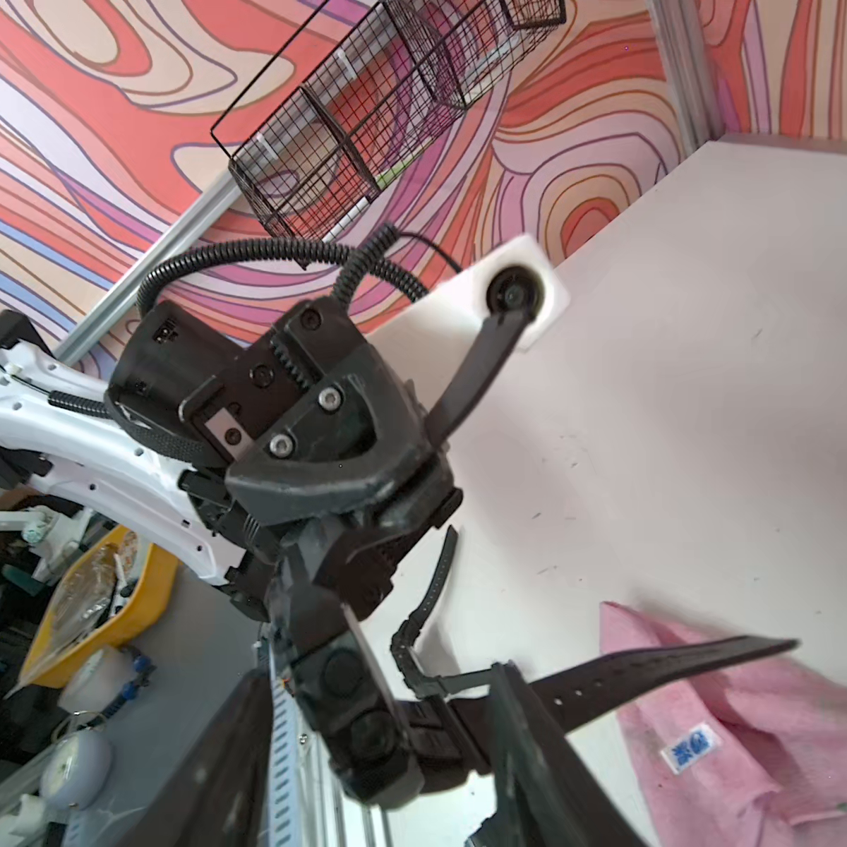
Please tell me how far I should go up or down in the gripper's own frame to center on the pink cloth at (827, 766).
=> The up/down offset of the pink cloth at (827, 766) from the tool axis, in the gripper's frame, is 7.0 inches down.
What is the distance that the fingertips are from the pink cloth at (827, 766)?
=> The distance separating the pink cloth from the fingertips is 12.2 inches.
